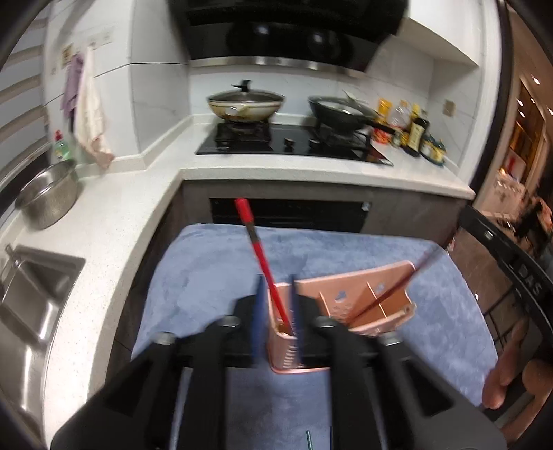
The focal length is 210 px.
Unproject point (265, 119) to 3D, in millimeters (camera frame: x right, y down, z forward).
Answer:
(-44, -421, 779)

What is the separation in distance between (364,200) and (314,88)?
0.68 meters

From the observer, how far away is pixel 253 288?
360 millimetres

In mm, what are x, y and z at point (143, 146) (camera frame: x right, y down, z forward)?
(-440, -258, 569)

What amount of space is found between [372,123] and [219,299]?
0.75 metres

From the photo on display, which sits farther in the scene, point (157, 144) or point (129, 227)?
point (157, 144)

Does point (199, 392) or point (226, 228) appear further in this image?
point (226, 228)

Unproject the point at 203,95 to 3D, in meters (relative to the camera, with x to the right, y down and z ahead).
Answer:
(-0.390, -0.691, 0.934)

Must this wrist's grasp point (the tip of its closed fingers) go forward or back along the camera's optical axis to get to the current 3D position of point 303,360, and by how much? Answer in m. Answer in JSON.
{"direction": "back", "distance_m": 0.062}

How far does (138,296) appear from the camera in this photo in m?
0.35

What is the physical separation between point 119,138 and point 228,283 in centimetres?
58.1

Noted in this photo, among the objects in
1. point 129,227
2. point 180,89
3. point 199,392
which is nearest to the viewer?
point 199,392

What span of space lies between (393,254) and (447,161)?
0.95m

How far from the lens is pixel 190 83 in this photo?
0.88 metres

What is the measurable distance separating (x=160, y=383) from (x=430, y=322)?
0.43m

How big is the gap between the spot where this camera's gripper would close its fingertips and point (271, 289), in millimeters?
73

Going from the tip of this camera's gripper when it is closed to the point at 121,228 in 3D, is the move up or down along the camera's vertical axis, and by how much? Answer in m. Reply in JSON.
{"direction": "up", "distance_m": 0.026}

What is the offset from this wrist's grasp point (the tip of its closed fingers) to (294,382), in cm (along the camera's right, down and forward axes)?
(2.5, 18.5, 10.6)

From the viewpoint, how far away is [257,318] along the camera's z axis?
0.09m

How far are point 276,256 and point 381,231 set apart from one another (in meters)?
0.63

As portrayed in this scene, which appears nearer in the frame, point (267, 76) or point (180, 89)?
point (180, 89)

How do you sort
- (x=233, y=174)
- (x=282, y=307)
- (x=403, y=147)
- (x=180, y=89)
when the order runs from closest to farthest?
(x=282, y=307) < (x=233, y=174) < (x=180, y=89) < (x=403, y=147)

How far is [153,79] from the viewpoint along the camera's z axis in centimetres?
52.3

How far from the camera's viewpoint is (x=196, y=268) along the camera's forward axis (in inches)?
15.22

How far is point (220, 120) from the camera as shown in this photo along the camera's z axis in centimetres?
101.9

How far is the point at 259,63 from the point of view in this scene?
80.8 cm

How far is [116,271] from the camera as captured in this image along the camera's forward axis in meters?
0.29
